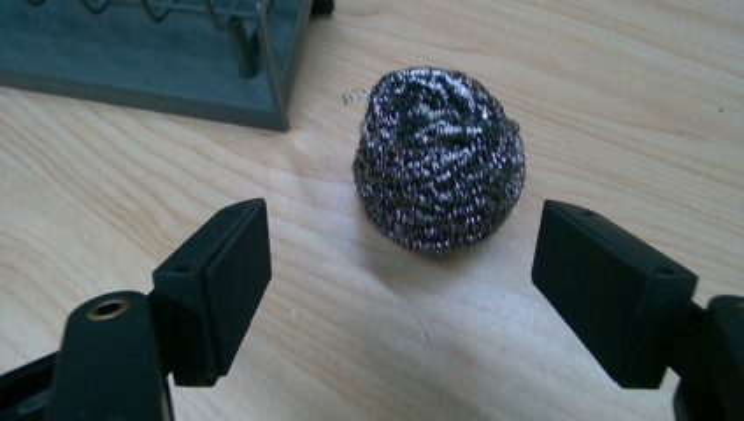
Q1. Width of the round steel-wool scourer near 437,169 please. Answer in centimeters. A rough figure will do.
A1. Roughly 6 centimeters.

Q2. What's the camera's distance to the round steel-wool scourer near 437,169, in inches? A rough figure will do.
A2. Roughly 4 inches.

